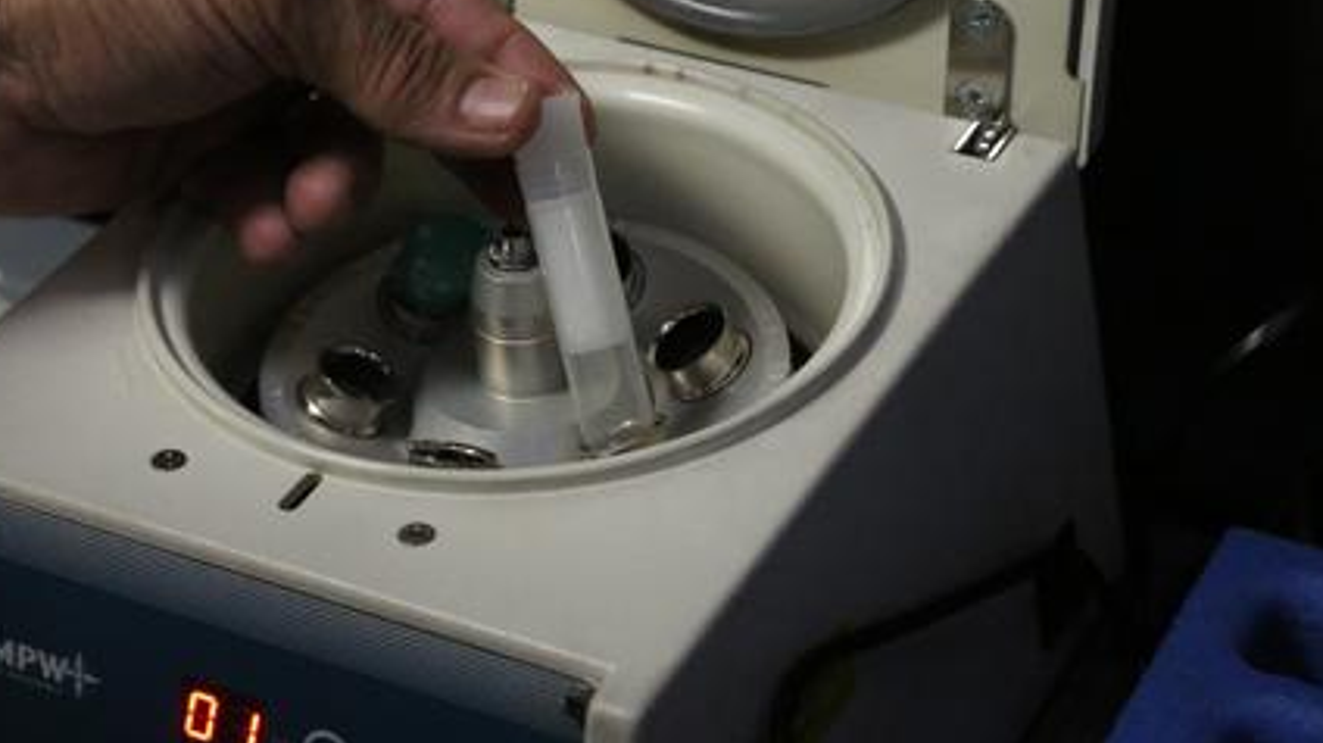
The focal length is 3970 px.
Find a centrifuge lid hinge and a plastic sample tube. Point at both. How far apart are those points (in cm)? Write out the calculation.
Centrifuge lid hinge: at (981, 76), depth ≈ 93.0 cm
Plastic sample tube: at (585, 282), depth ≈ 86.9 cm
Offset in the image plane ≈ 10.6 cm
Depth offset = 93.0 - 86.9 = 6.1 cm
Straight-line distance = √(offset in the image plane² + depth offset²) = √(10.6² + 6.1²) = 12.2 cm
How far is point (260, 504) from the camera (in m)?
0.817
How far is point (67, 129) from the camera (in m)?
0.924
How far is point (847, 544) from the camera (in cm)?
83.1
